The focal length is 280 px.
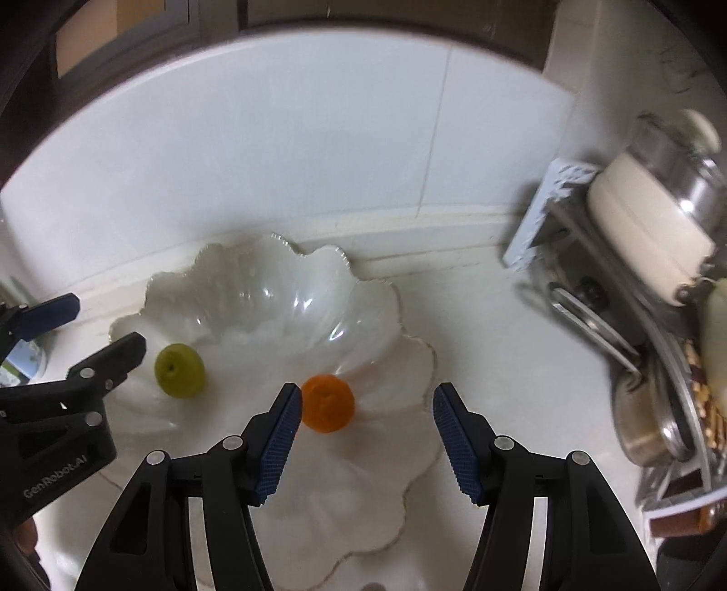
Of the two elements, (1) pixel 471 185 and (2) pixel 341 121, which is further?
(1) pixel 471 185

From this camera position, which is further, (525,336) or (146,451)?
(525,336)

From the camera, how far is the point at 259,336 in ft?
0.835

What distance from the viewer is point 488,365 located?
0.866 ft

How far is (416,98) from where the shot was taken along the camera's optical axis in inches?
7.53

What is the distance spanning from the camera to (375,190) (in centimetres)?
27.0

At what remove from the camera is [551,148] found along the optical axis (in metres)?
0.252

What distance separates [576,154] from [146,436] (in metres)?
0.591

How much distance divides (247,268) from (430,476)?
0.816 feet

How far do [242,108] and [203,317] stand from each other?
0.195 meters

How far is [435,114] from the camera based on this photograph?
20.8 centimetres

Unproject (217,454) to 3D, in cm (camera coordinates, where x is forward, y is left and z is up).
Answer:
(6.6, 4.4, -4.2)

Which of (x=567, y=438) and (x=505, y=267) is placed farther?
(x=505, y=267)

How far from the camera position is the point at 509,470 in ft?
0.201

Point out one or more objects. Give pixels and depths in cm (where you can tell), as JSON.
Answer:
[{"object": "cream pot", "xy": [650, 227]}, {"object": "orange", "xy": [327, 403], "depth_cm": 19.3}, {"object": "apple", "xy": [179, 370], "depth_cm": 18.8}, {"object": "dish rack", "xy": [636, 290]}]

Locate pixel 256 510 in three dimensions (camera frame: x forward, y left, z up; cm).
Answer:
(16.6, 8.7, -15.5)

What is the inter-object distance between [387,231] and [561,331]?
0.825 feet

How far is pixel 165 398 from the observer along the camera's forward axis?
203 mm
